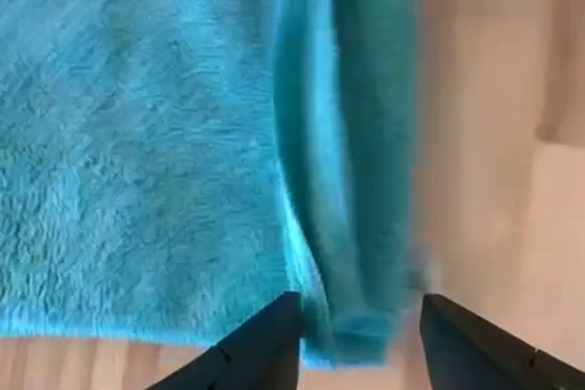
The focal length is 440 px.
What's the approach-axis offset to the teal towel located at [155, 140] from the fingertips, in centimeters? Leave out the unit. 4.1
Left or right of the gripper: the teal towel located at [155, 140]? left
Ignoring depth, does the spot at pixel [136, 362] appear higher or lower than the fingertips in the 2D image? lower
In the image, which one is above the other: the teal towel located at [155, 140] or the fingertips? the teal towel located at [155, 140]
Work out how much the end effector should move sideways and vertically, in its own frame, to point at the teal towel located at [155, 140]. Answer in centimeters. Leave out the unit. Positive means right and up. [-6.5, 3.8]
